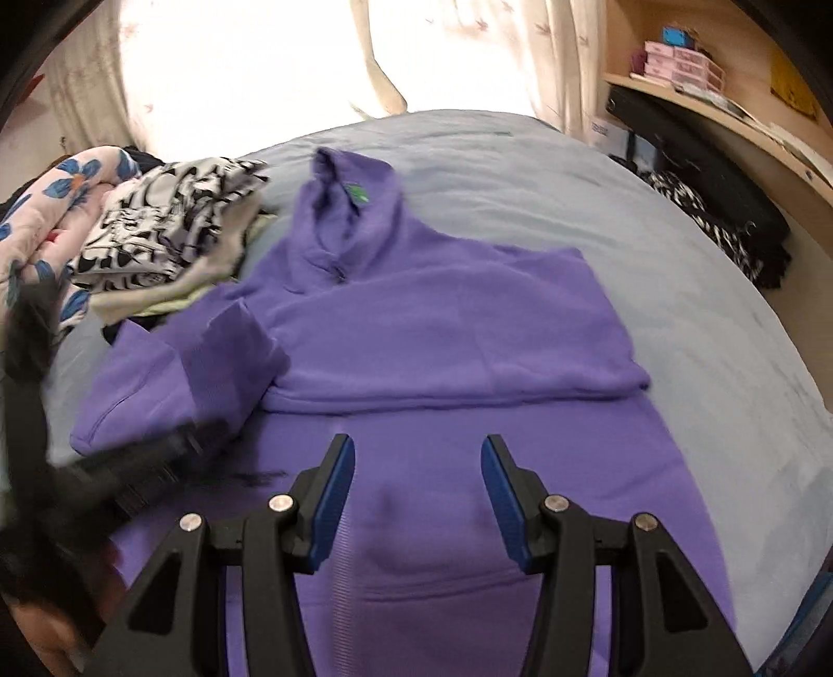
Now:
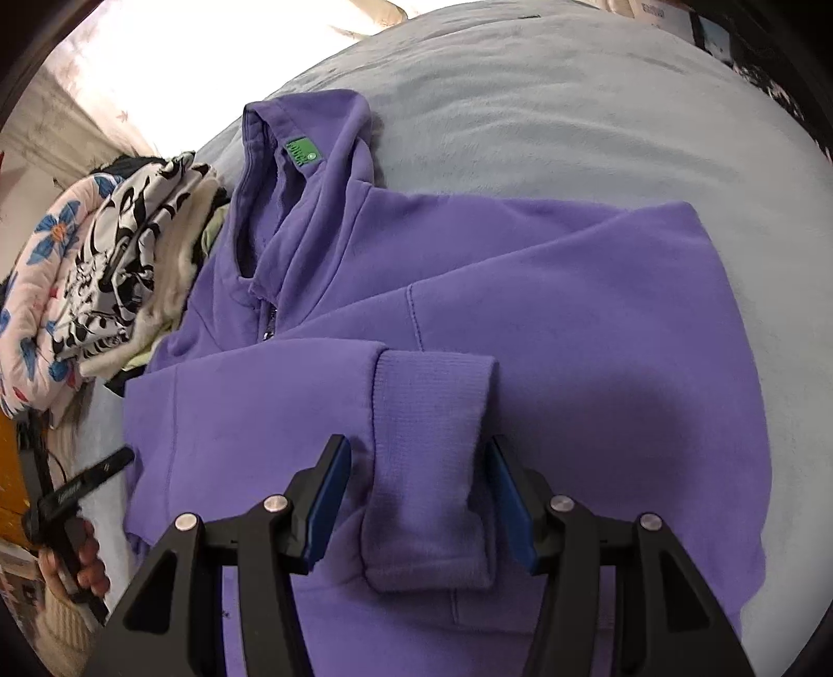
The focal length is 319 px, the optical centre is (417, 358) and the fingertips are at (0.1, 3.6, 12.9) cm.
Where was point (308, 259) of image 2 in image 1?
[380, 249]
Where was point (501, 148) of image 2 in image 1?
[486, 221]
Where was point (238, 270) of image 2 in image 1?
[318, 247]
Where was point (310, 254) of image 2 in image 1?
[381, 247]
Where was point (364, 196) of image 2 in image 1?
[415, 225]
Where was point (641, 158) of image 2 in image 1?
[567, 235]
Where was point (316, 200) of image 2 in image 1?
[382, 222]
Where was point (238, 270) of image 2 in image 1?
[318, 248]
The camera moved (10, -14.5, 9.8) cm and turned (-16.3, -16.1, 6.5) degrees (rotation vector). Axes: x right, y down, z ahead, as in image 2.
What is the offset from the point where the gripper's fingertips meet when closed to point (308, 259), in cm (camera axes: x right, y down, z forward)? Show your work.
Match in image 1: (380, 249)
Lens distortion: small
With the camera's turn undone = (380, 249) rotated by (16.3, 16.1, -6.5) degrees = (452, 133)
Disparity in x = 452 − 308 = 144 px
Pixels from centre = 452 − 417 = 35 px
Depth = (focal length × move right − pixels from centre × move ahead) / disparity = (319 × 10 − 35 × 9.8) / 144 = (3190 − 343) / 144 = 2847 / 144 = 19.8 cm
Right of the camera ≈ -7.2 cm
Down from the camera ≈ -6.7 cm
From the fingertips = (right, down, depth) − fingertips = (-7.2, -6.7, 19.8) − (0.1, 3.6, 12.9) = (-7.3, -10.3, 6.9) cm
If I closed now, would that point be between the fingertips? no
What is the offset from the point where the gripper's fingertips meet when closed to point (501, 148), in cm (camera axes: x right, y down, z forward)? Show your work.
Match in image 1: (486, 221)
Lens distortion: too large to triangulate
Depth by eye ≈ 19.0 cm
Right of the camera ≈ 6.2 cm
Down from the camera ≈ -15.3 cm
From the fingertips = (right, down, depth) − fingertips = (6.2, -15.3, 19.0) − (0.1, 3.6, 12.9) = (6.1, -18.9, 6.1) cm
If I closed now, would that point be between the fingertips? no
